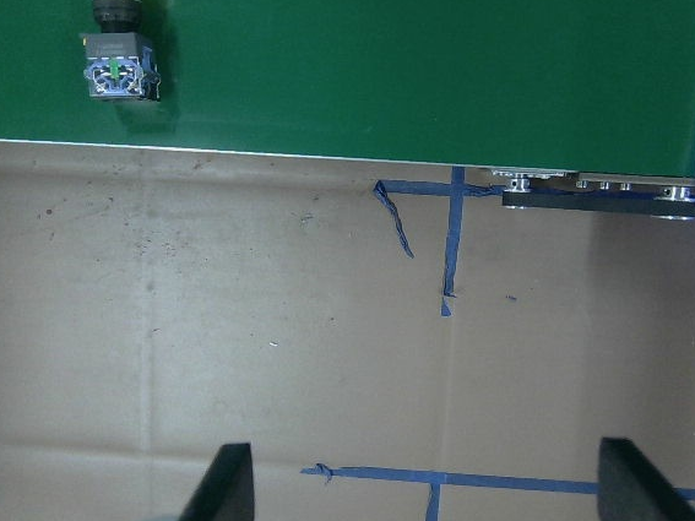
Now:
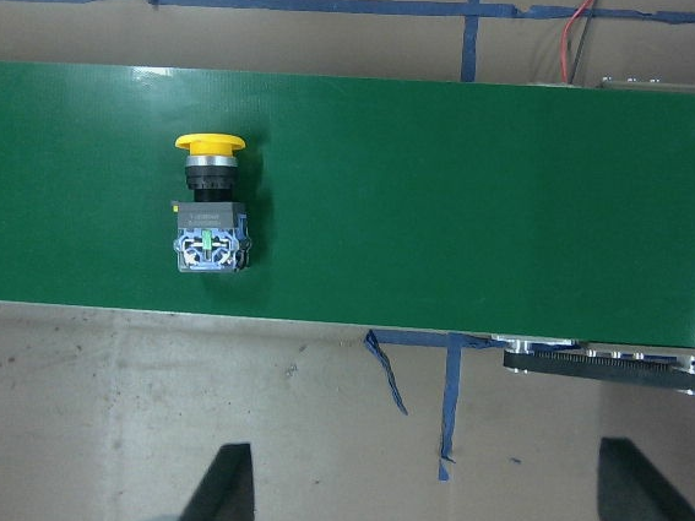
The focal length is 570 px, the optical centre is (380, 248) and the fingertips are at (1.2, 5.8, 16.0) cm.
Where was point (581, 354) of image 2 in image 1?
[573, 190]
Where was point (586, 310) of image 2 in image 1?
[577, 140]
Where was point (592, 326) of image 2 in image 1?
[583, 156]
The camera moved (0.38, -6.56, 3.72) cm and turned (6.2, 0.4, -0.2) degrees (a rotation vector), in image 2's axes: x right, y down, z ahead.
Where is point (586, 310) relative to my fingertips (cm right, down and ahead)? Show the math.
In image 1: (577, 140)
Lens distortion: small
Corrected for the turn = (577, 140) rotated by (-6.2, -0.4, 0.2) degrees = (570, 204)
Disparity in y = 204 - 310 = -106 px
Pixels from centre = 204 - 248 = -44 px
Depth = (focal length × move down - pixels from centre × move ahead) / disparity = (570 × (-6.56) - (-44) × 3.72) / (-106) = (-3739.2 - (-163.68)) / (-106) = -3575.52 / (-106) = 33.7 cm
Right of the camera = (x - centre x) × depth / focal length = (586 - 380) × 33.7 / 570 = 12.2 cm
Down from the camera = (y - centre y) × depth / focal length = (310 - 248) × 33.7 / 570 = 3.7 cm
Offset = (right, down, depth) - fingertips = (12.2, 3.7, 33.7) - (1.2, 5.8, 16.0) = (11.0, -2.1, 17.7) cm
Between the fingers? no
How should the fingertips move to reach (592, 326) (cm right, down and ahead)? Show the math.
In image 1: (583, 156)
Lens distortion: small
Corrected for the turn = (583, 156) rotated by (-6.2, -0.4, 0.2) degrees = (576, 219)
Disparity in y = 219 - 326 = -107 px
Pixels from centre = 219 - 248 = -29 px
Depth = (focal length × move down - pixels from centre × move ahead) / disparity = (570 × (-6.56) - (-29) × 3.72) / (-107) = (-3739.2 - (-107.88)) / (-107) = -3631.32 / (-107) = 33.9 cm
Right of the camera = (x - centre x) × depth / focal length = (592 - 380) × 33.9 / 570 = 12.6 cm
Down from the camera = (y - centre y) × depth / focal length = (326 - 248) × 33.9 / 570 = 4.6 cm
Offset = (right, down, depth) - fingertips = (12.6, 4.6, 33.9) - (1.2, 5.8, 16.0) = (11.4, -1.2, 17.9) cm
Between the fingers? no
